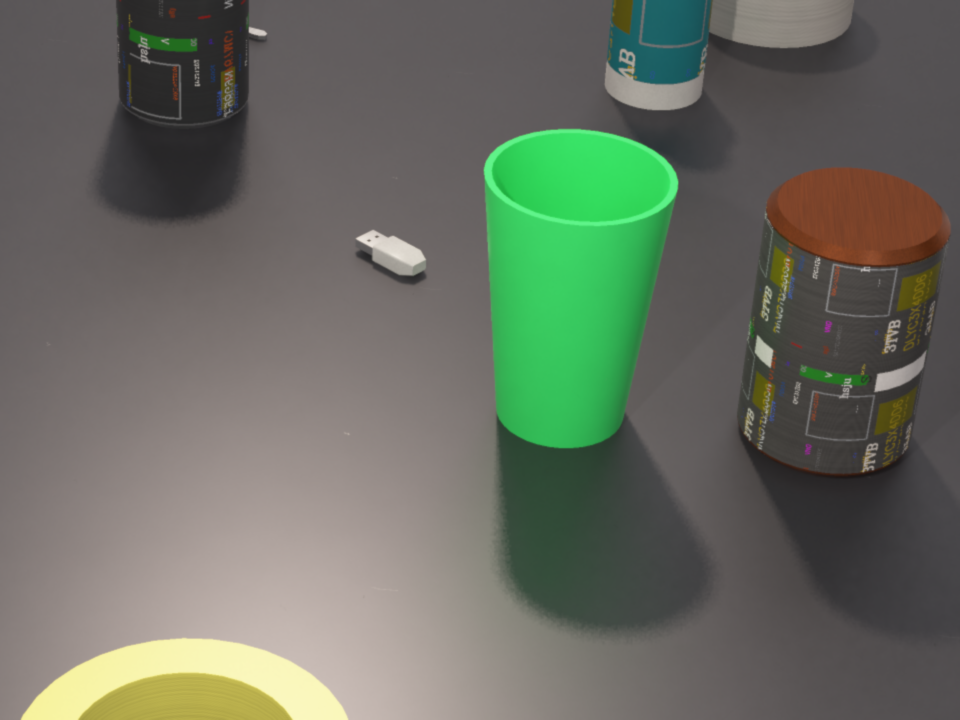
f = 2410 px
> what is distance of the plug located at (392, 253) to the camera
In centimeters, please. Answer in JSON.
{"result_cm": 111.2}
> what is distance of the cup located at (571, 277) to the camera
In centimeters, please. Answer in JSON.
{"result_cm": 95.0}
> what is distance of the can located at (841, 320) to the camera
In centimeters, please. Answer in JSON.
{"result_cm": 95.3}
> what is distance of the spot at (581, 121) to the camera
In centimeters, please. Answer in JSON.
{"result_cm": 124.7}
> what is distance of the spot at (210, 559) to the camera
In centimeters, please. Answer in JSON.
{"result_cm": 93.3}
> what is distance of the spot at (569, 254) to the camera
In centimeters, please. Answer in JSON.
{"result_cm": 94.3}
> How far is the spot at (758, 202) from where the picture was taken in centimeters? Answer in JSON.
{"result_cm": 118.7}
